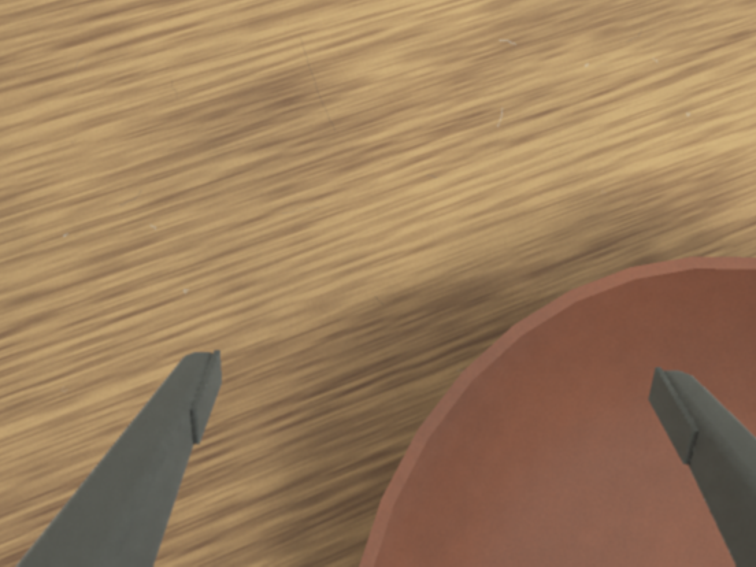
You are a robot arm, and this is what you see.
my fingertips and pixel x=86, y=196: how far apart? (Unit: centimeters) Digits only.
13.8
Which is closer to the gripper's fingertips, pixel x=8, y=10 or pixel x=267, y=137?
pixel x=267, y=137
